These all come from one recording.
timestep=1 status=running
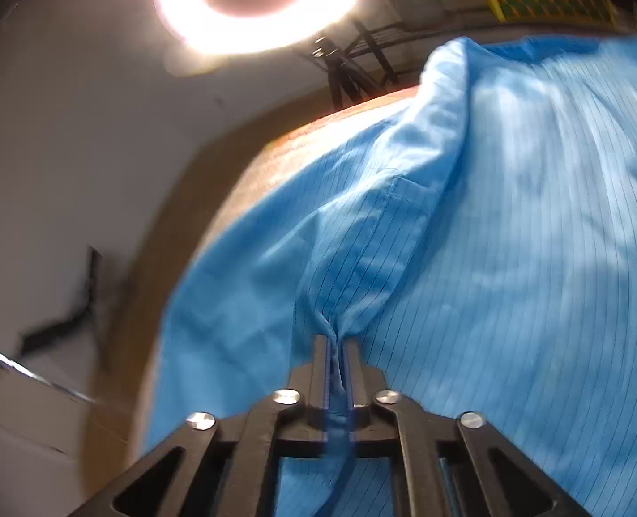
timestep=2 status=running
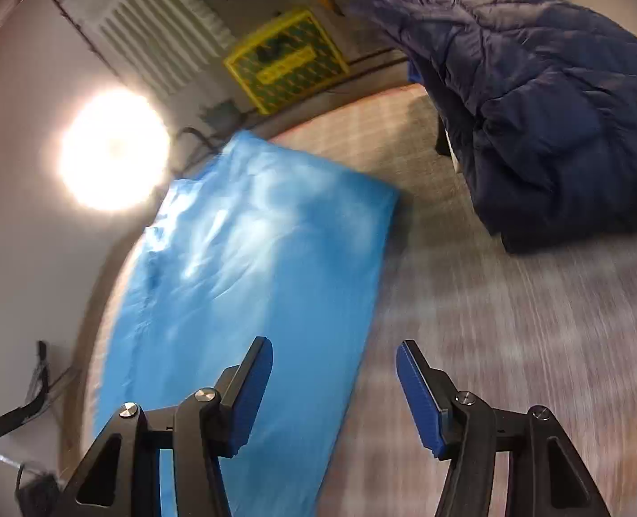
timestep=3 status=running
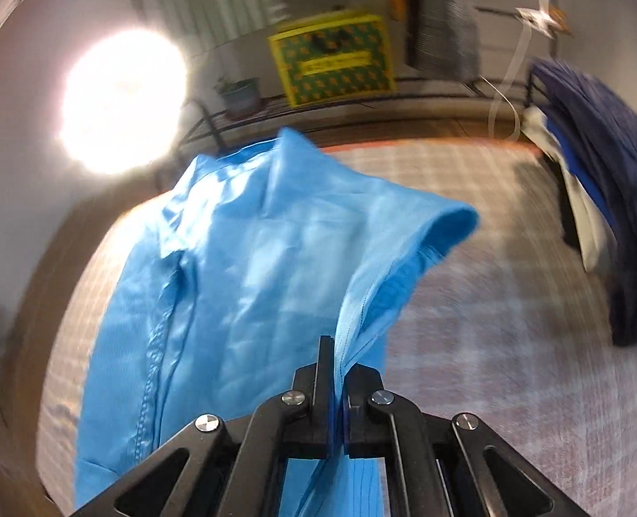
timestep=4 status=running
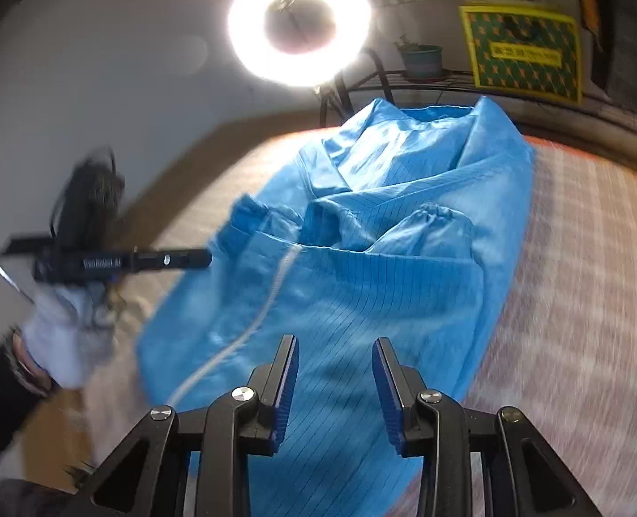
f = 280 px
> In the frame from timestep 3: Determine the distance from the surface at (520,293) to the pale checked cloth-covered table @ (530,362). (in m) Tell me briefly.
Roughly 0.06 m.
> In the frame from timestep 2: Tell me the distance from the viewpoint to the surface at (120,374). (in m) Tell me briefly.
It's roughly 0.32 m from the lens.
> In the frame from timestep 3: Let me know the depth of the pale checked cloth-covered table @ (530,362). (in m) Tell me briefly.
Roughly 0.15 m from the viewpoint.
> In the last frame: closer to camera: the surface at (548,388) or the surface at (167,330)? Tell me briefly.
Pretty sure it's the surface at (548,388).
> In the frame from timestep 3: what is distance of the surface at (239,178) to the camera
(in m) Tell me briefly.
Its depth is about 0.37 m.
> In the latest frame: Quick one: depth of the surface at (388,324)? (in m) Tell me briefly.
Roughly 0.14 m.
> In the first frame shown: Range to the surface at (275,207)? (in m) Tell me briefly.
I'd say 0.20 m.
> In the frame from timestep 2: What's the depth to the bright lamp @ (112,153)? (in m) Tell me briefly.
Approximately 0.57 m.
